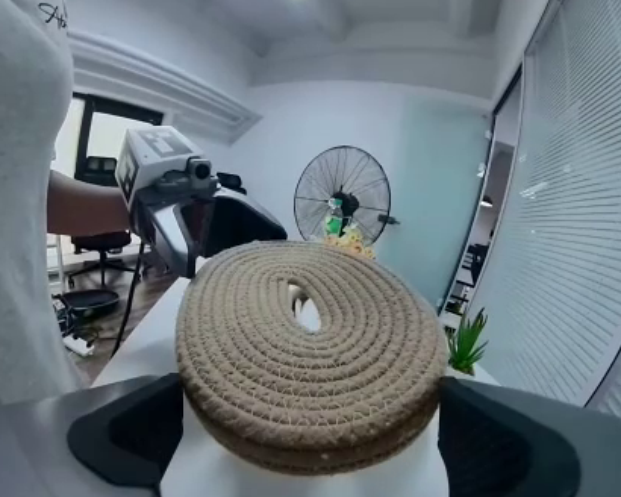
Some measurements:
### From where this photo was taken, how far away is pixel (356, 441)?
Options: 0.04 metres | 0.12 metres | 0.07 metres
0.07 metres

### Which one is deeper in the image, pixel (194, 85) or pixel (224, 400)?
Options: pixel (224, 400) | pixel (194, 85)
pixel (194, 85)

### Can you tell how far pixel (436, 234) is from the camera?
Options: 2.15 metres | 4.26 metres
2.15 metres

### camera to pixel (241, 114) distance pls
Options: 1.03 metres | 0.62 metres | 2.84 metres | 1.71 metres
2.84 metres

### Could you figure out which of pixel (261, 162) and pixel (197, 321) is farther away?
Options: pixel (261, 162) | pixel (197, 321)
pixel (261, 162)

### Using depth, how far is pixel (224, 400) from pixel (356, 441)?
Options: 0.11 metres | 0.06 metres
0.06 metres

